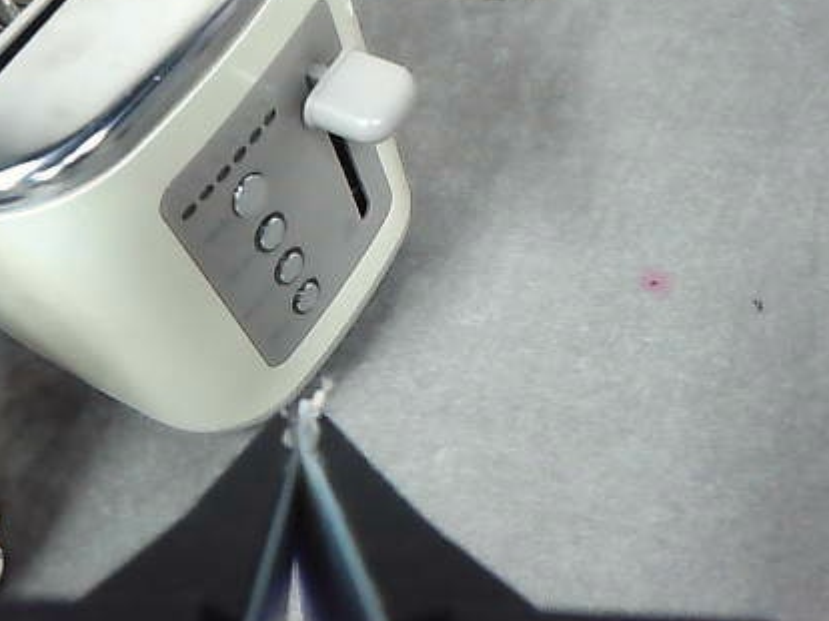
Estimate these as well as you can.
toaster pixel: (63, 41)
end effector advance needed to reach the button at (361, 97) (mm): 145
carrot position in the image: No carrot in view.
